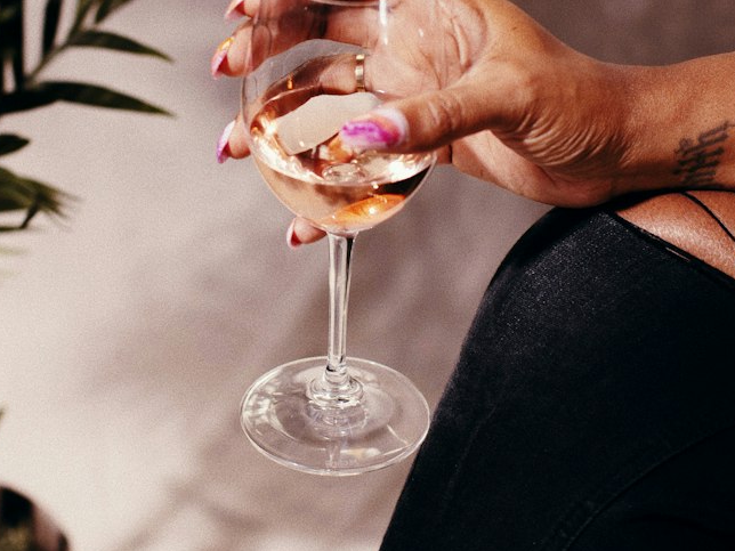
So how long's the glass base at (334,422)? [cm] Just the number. 7.9
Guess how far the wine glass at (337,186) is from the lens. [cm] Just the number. 81.9
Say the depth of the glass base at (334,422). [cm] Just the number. 90.2
